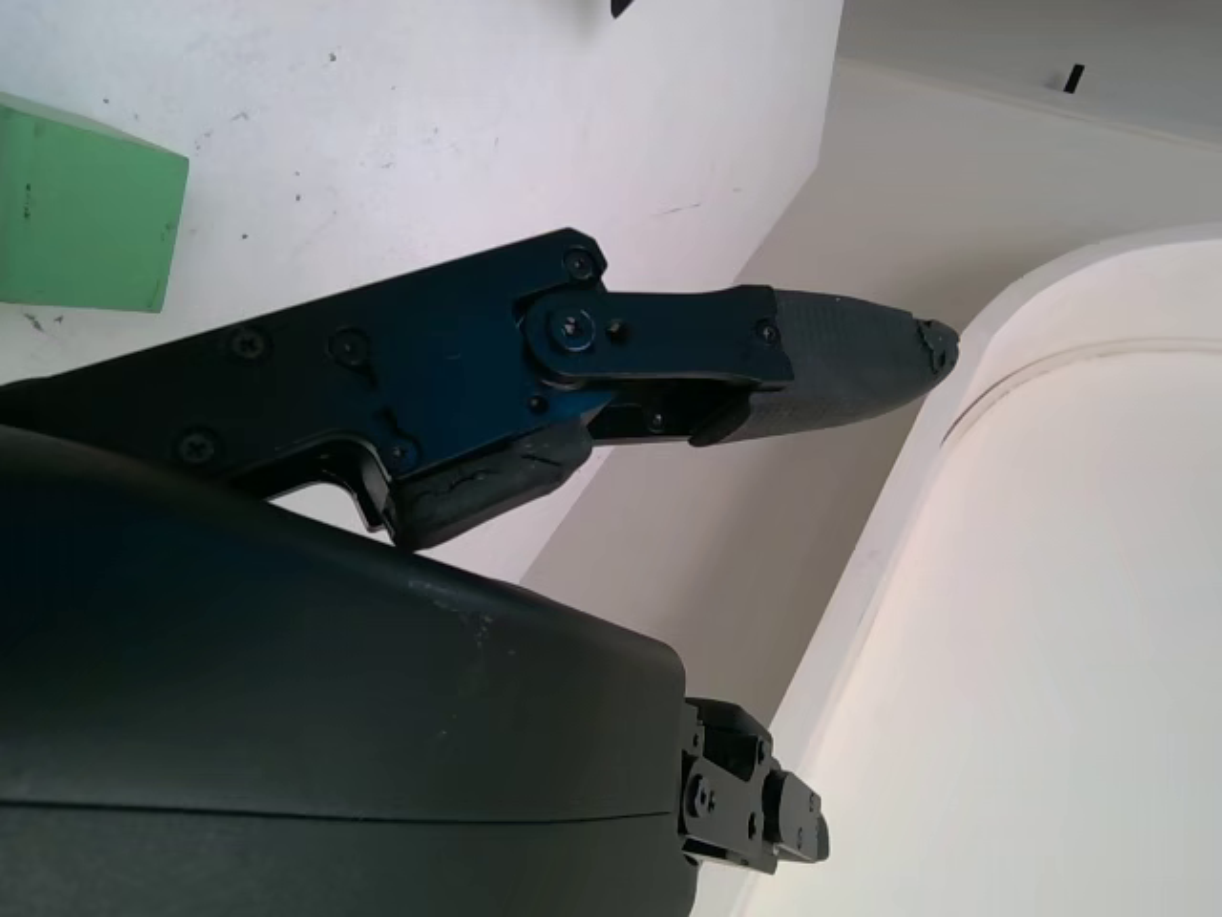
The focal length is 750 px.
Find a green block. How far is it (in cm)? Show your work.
Location: (90, 195)
Opposite edges: (82, 307), (95, 122)
Size in pixels = sqrt((95 - 82)^2 + (307 - 122)^2) = 185 px
Physical size: about 5.2 cm
Depth = focal length * physical size / size in pixels = 750 * 5.2 / 185 = 21.1 cm
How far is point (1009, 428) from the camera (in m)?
1.070
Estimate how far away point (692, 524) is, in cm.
107.7
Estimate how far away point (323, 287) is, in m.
0.359
